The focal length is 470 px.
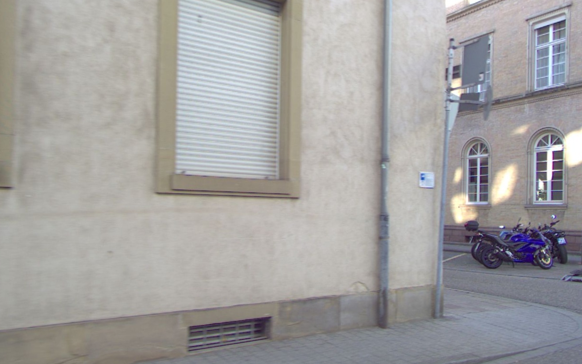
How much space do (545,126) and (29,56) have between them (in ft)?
60.2

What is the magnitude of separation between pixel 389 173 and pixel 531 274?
687cm

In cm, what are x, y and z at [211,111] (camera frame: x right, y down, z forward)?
(-86, -73, 509)

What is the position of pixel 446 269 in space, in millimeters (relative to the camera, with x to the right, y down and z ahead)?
(4004, 2163, 12020)

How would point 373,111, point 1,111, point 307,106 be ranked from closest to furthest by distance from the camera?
point 1,111, point 307,106, point 373,111

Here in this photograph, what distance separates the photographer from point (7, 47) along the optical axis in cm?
391

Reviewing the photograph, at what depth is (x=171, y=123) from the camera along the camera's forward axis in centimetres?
482

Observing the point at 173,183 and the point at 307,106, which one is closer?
the point at 173,183

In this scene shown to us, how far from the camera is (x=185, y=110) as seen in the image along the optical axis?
4.93 meters

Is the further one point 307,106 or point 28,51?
point 307,106

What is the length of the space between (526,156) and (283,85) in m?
15.9

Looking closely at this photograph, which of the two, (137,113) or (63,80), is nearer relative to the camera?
(63,80)

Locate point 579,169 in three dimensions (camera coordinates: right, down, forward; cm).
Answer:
(1016, -42, 1670)

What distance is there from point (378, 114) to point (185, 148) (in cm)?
264

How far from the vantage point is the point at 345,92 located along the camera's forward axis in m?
5.92

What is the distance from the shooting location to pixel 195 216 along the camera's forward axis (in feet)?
15.7

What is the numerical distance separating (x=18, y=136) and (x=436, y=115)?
17.6ft

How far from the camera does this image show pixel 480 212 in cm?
1989

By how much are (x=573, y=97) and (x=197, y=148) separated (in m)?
16.5

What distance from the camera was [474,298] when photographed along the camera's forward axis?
8.16 metres

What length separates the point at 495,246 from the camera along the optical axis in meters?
13.2

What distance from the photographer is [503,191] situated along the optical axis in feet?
62.6

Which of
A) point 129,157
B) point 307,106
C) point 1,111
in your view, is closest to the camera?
point 1,111
